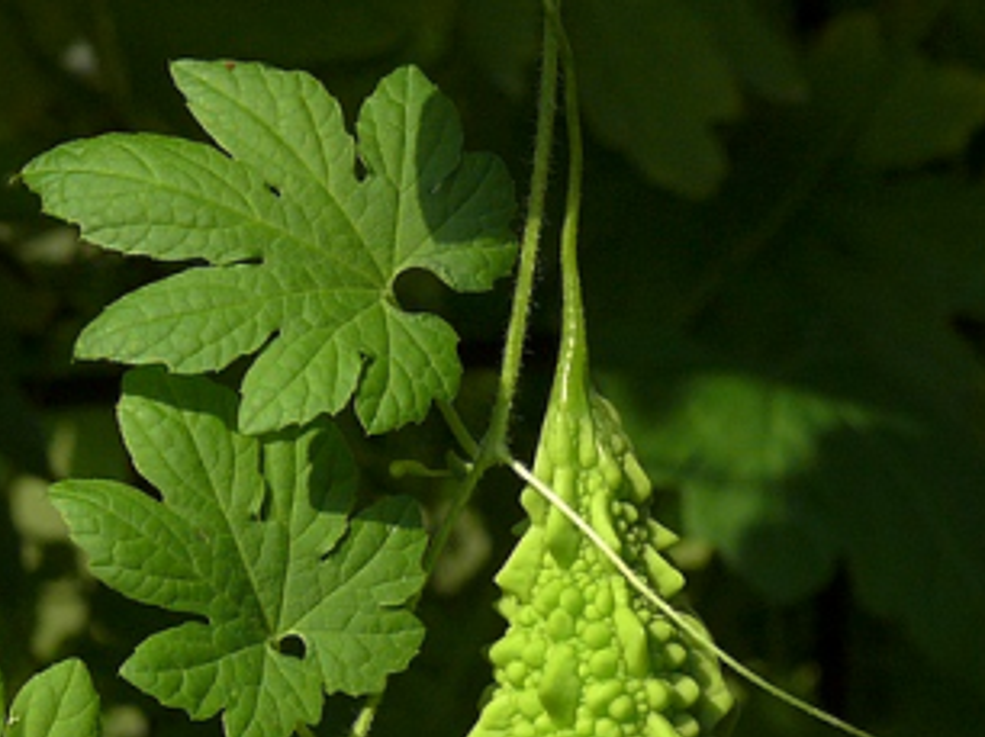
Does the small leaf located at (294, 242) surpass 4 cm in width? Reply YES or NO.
YES
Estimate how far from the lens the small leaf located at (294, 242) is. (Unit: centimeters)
approx. 47.9 cm
